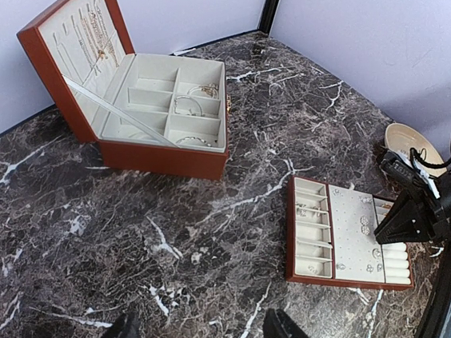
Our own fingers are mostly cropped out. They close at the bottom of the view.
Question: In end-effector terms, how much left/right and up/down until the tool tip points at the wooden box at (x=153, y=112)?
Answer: Left: 2.7 inches and up: 0.6 inches.

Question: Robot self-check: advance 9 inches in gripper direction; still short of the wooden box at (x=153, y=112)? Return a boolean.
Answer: True

